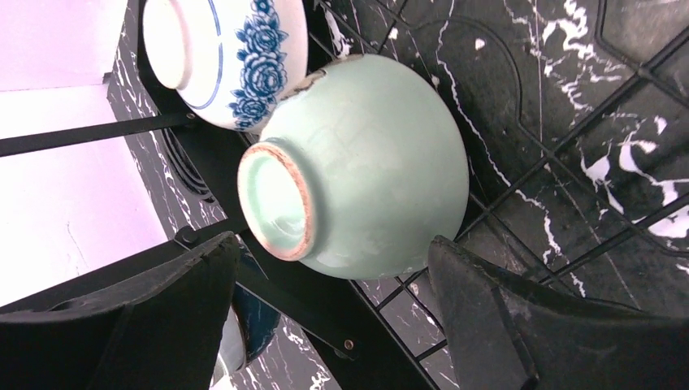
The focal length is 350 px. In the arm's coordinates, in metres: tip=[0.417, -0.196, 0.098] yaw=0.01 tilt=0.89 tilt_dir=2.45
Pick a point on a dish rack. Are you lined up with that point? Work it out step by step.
Dish rack: at (362, 348)
Going straight down, the gripper lands at: (332, 240)
Error right in the picture ≈ -0.005 m (as if seen from straight overhead; perspective puts the point's pixel right of the landing spot)
Error up in the picture ≈ -0.083 m
Picture right, in the arm's axes = (cos(yaw), sin(yaw)) = (cos(0.01), sin(0.01)) = (1.000, 0.010)
Picture up, in the arm's axes = (-sin(yaw), cos(yaw)) = (-0.010, 1.000)
Move = error right × picture right + error up × picture up = -0.005 × (1.000, 0.010) + (-0.083) × (-0.010, 1.000) = (-0.004, -0.083) m
Target = tip + move = (0.417, -0.196) + (-0.004, -0.083) = (0.413, -0.279) m
Distance to move = √((-0.004)² + (-0.083)²) = 0.083 m
Lined up (within 0.02 m)? 0.083 ≥ 0.02, so no
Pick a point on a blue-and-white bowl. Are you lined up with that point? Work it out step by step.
Blue-and-white bowl: at (226, 45)
Going straight down, the gripper lands at: (332, 240)
Error right in the picture ≈ -0.084 m
Error up in the picture ≈ 0.080 m
Picture right, in the arm's axes = (cos(yaw), sin(yaw)) = (cos(0.01), sin(0.01)) = (1.000, 0.010)
Picture up, in the arm's axes = (-sin(yaw), cos(yaw)) = (-0.010, 1.000)
Move = error right × picture right + error up × picture up = -0.084 × (1.000, 0.010) + 0.080 × (-0.010, 1.000) = (-0.085, 0.079) m
Target = tip + move = (0.417, -0.196) + (-0.085, 0.079) = (0.332, -0.117) m
Distance to move = √((-0.085)² + 0.079²) = 0.116 m
Lined up (within 0.02 m)? 0.116 ≥ 0.02, so no
